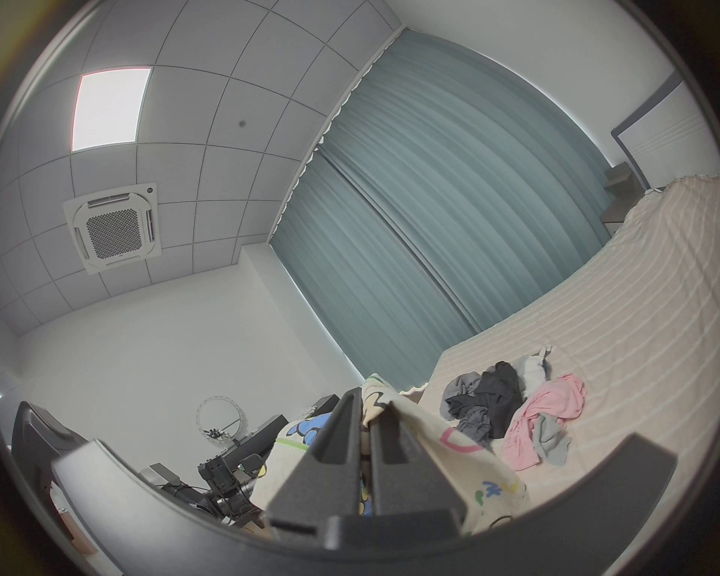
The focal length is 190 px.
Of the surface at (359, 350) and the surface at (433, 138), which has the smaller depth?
The surface at (433, 138)

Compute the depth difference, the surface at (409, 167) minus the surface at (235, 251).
-1.10m

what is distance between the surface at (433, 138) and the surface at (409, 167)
0.32m

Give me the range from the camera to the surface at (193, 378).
1.60m

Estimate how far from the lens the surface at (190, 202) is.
1.48m

